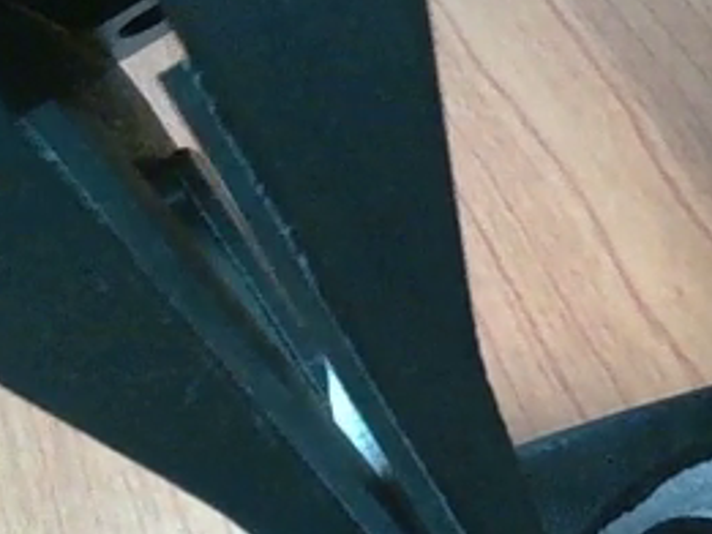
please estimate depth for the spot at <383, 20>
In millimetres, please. 71 mm
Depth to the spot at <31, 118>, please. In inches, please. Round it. 3 in
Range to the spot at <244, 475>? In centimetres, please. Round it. 8 cm
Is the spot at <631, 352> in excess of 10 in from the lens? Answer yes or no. No
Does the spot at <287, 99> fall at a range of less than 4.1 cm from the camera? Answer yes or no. No
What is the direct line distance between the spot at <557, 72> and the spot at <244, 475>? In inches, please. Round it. 6 in
